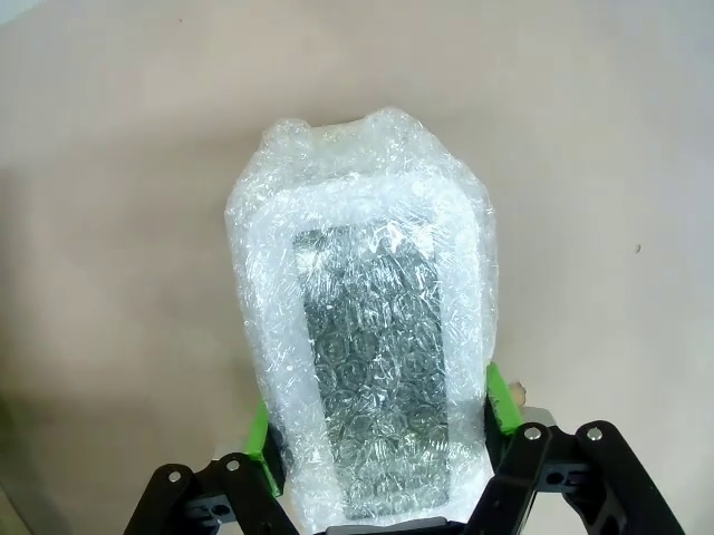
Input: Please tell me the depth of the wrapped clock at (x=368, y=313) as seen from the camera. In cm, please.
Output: 11.8 centimeters from the camera.
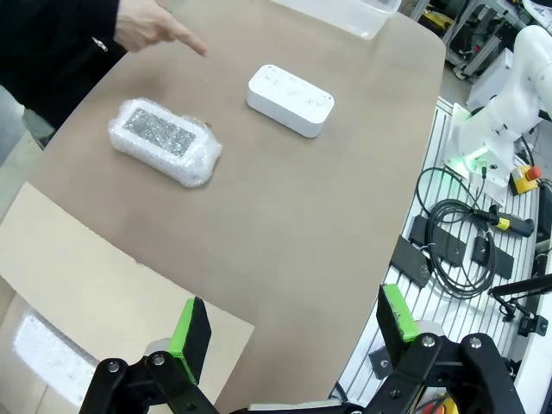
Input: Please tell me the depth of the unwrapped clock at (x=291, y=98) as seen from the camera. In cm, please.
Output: 46.7 centimeters from the camera.
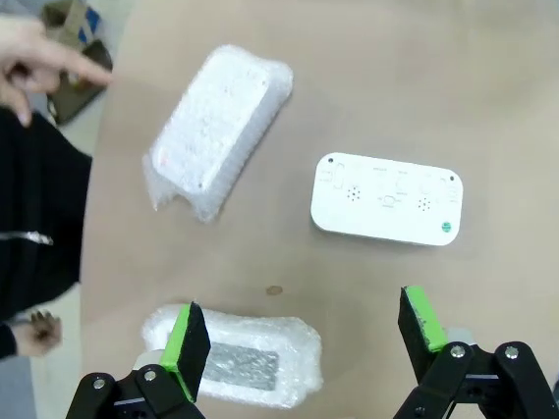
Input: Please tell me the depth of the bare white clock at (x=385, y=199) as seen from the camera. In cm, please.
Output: 30.1 centimeters from the camera.
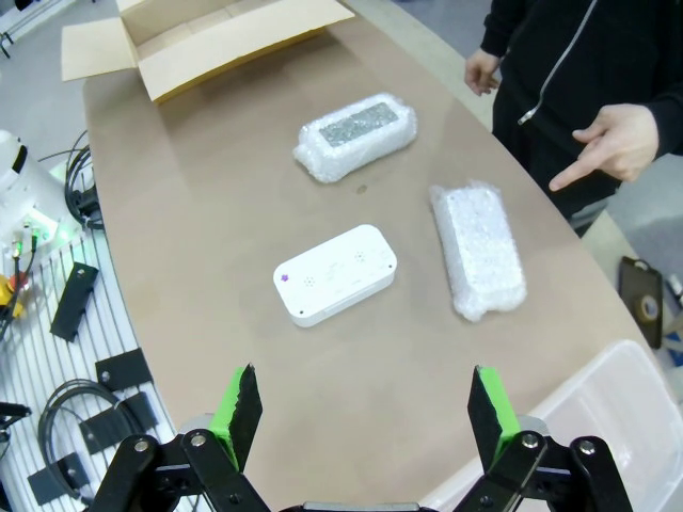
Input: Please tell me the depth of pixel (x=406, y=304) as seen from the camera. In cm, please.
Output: 46.6 centimeters from the camera.
